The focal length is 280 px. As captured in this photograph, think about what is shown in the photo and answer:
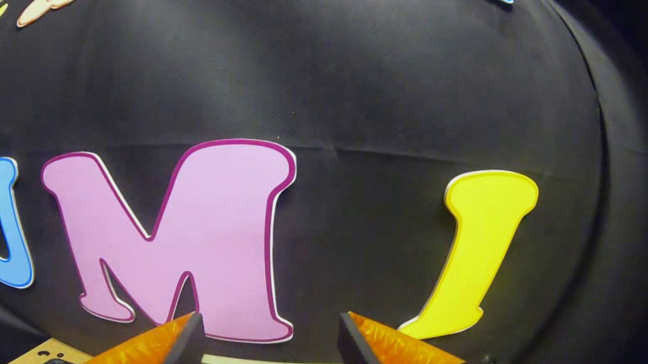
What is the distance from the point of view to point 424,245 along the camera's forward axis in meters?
0.289

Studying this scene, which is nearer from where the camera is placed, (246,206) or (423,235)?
(246,206)

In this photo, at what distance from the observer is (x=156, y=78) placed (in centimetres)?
22.9

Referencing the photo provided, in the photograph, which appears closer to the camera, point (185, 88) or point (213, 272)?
point (185, 88)

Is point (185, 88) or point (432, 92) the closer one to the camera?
point (185, 88)

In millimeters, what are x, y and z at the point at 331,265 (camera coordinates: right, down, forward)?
(11, 102, 284)

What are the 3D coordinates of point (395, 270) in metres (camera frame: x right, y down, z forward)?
(0.087, 0.113, 0.294)

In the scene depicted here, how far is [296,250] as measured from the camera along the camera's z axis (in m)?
0.276

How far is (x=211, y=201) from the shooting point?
25.4 cm

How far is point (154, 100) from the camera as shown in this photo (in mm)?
232

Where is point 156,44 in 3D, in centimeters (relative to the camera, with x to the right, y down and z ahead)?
(-17.2, -18.2, 22.1)

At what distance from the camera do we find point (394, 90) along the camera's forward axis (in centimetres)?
25.7

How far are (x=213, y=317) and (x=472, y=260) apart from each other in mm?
341

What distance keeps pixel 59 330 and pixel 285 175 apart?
0.621 meters

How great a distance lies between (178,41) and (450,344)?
62.6 centimetres

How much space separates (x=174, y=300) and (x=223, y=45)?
345 mm

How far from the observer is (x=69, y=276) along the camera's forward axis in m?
0.247

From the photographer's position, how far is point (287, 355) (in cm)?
31.7

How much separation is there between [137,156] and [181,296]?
0.200 metres

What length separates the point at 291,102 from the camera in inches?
9.85

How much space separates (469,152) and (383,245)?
15.3cm
